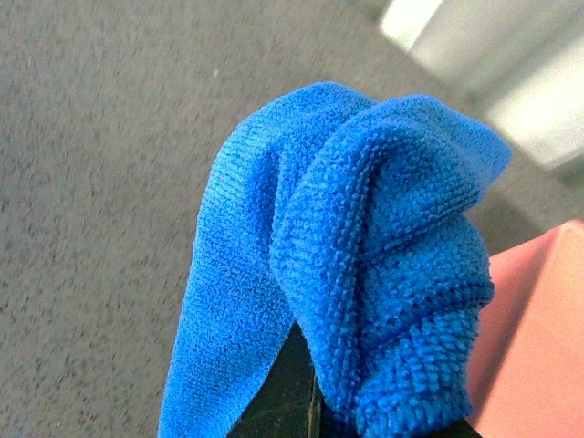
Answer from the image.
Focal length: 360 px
which one closer to camera, pixel <137, 262> or pixel <312, 229>? Answer: pixel <312, 229>
What's the depth to pixel <144, 390>, in centimetres? Just the number. Answer: 24.9
What's the distance from my viewpoint to pixel <370, 203>, in centimetres? Just the number. Answer: 6.6
I want to know how far pixel <98, 376> is from the camera. Answer in centimetres. Just the number. Answer: 24.5
Now find how far pixel <370, 203> is from pixel <312, 229>. Answer in centimetres. Just the number. Answer: 1.2
What's the depth to pixel <403, 377>, in centimetres? Just the number. Answer: 6.0
depth of pixel <192, 307>
Answer in centimetres. Just the number. Answer: 11.5
